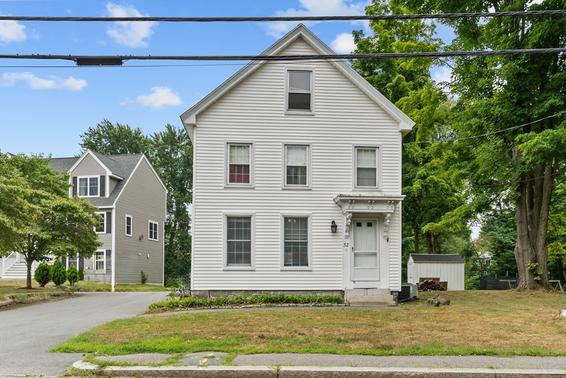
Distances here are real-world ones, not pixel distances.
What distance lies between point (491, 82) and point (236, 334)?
17654 mm

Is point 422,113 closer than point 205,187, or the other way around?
point 205,187

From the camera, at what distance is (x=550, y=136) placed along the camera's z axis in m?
18.0

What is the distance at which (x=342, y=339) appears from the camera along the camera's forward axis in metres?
9.70

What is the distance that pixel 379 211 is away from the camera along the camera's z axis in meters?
16.9

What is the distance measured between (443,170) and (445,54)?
1981 centimetres

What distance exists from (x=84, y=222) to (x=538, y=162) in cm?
1983

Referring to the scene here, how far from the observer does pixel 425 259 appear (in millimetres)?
27359

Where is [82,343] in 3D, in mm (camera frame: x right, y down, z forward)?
(-3607, 2779, 9414)

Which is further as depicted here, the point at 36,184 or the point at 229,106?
the point at 36,184

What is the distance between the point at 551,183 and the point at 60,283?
76.4ft

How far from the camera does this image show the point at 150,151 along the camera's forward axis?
54.9 meters

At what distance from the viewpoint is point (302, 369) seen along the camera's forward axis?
24.2 feet

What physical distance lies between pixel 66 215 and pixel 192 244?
9817 millimetres

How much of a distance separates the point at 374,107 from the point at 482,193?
980 cm

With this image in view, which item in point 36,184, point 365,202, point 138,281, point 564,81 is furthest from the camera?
point 138,281

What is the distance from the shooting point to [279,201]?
17531 millimetres

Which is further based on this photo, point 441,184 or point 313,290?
point 441,184

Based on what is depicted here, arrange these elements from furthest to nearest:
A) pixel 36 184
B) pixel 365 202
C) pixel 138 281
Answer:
pixel 138 281, pixel 36 184, pixel 365 202

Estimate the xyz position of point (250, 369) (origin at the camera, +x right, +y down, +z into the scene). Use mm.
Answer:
(-463, 2546, 7387)

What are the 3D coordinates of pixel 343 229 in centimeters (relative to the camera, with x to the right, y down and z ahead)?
(201, 134, 1745)

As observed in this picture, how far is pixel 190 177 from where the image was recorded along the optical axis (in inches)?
2045

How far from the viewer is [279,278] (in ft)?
56.8
